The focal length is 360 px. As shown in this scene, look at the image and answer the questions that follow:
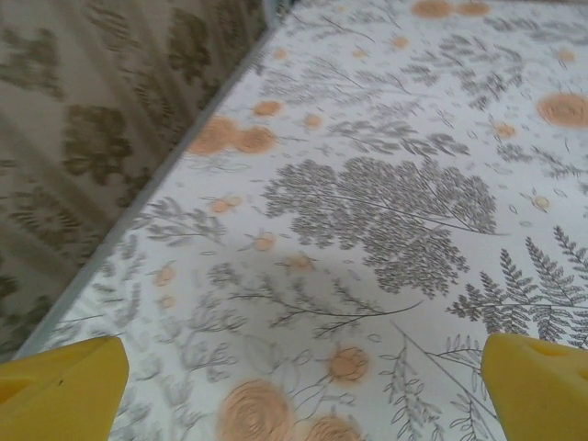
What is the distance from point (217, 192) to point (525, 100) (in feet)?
0.823

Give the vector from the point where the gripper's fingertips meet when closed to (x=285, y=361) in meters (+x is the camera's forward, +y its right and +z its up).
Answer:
(0.102, -0.008, -0.043)

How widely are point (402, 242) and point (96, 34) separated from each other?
0.269 meters

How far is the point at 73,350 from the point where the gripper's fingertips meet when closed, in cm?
5.5

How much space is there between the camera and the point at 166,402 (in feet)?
0.630

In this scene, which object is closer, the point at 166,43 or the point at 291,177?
the point at 291,177

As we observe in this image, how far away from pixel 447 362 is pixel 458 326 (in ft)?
0.068

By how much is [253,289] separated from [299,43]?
0.266 m

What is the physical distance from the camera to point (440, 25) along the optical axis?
349 millimetres

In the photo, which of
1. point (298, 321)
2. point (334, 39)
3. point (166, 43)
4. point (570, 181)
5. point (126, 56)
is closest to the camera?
point (298, 321)

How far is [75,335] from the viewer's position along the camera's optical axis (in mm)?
220

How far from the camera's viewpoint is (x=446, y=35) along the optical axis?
1.108ft

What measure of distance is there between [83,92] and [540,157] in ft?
1.105

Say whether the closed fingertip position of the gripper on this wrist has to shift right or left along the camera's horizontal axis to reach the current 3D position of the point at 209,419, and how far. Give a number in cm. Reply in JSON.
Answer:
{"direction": "left", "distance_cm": 4.8}

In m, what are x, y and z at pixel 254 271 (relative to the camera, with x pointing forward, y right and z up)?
(0.229, -0.028, -0.032)

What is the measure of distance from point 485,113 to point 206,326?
0.843ft

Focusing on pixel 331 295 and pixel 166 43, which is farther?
pixel 166 43

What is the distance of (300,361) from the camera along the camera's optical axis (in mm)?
195

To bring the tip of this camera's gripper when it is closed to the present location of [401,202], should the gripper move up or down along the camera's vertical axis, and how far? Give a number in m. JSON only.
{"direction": "up", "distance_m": 0.047}

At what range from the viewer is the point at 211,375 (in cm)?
19.7

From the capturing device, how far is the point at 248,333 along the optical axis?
207mm

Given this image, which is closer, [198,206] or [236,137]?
[198,206]

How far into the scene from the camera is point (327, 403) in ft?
0.596

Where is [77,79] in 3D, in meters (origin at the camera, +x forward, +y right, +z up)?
(0.261, -0.162, 0.105)

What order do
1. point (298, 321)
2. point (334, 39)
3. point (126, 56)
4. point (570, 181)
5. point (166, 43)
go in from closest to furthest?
1. point (298, 321)
2. point (570, 181)
3. point (126, 56)
4. point (166, 43)
5. point (334, 39)

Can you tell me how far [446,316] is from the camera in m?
0.197

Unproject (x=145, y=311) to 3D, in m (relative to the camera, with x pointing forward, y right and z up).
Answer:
(0.223, -0.095, -0.057)
